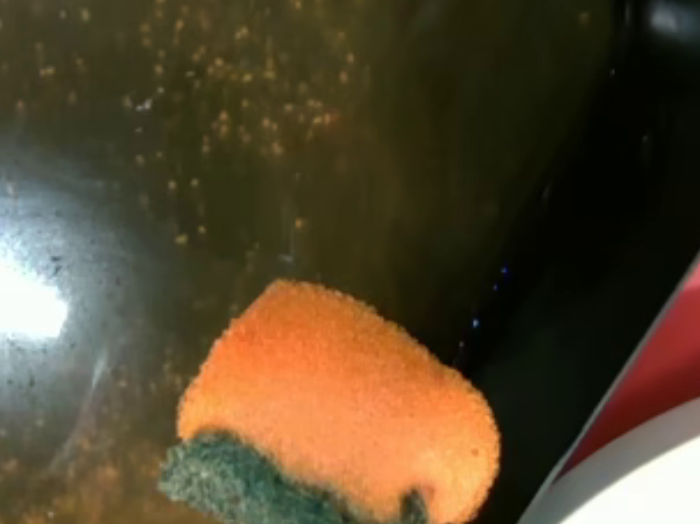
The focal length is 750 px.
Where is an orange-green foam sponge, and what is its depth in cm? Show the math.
Location: (322, 386)
Endpoints: (215, 345), (495, 470)
Apparent size = √((495 - 215)² + (470 - 345)²) = 307 px
True size ≈ 3.5 cm
Distance from the camera = focal length · true size / apparent size = 750 · 3.5 / 307 = 8.6 cm
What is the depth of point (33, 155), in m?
0.130
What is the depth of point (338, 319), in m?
0.086
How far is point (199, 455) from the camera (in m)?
0.076
